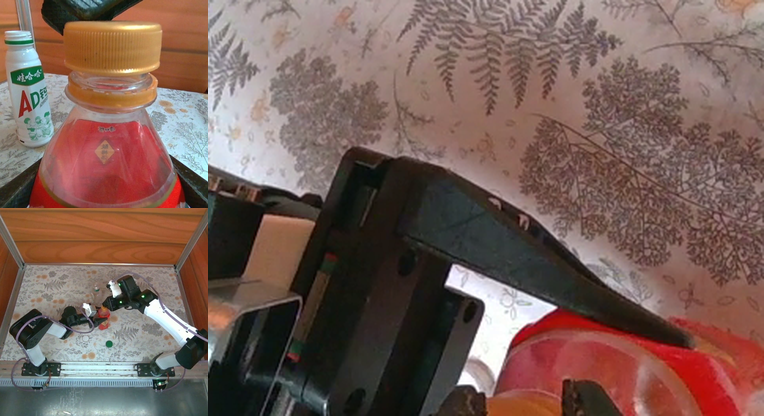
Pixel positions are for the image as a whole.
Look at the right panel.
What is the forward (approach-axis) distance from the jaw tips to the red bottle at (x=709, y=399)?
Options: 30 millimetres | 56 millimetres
30 millimetres
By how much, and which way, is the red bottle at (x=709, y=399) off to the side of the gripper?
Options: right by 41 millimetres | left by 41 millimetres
right by 41 millimetres
